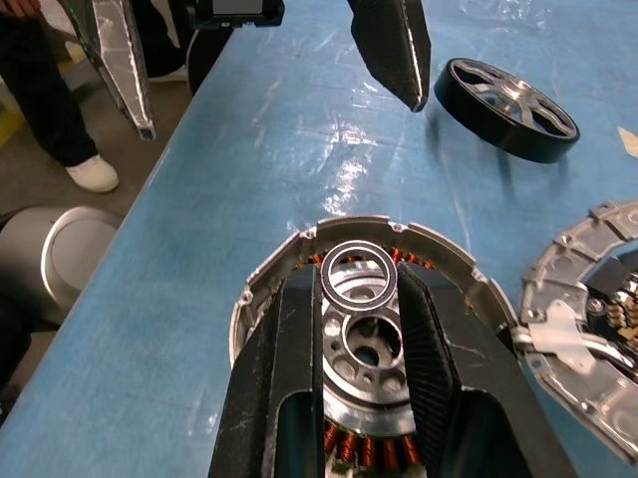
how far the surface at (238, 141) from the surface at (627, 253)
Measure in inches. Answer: 6.8 in.
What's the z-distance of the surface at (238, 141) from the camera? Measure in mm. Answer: 206 mm.
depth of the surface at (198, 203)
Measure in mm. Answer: 181 mm.
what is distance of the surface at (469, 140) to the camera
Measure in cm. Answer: 22.1 cm.
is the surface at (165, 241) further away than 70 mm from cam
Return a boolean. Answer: True
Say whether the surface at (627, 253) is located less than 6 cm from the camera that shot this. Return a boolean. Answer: False
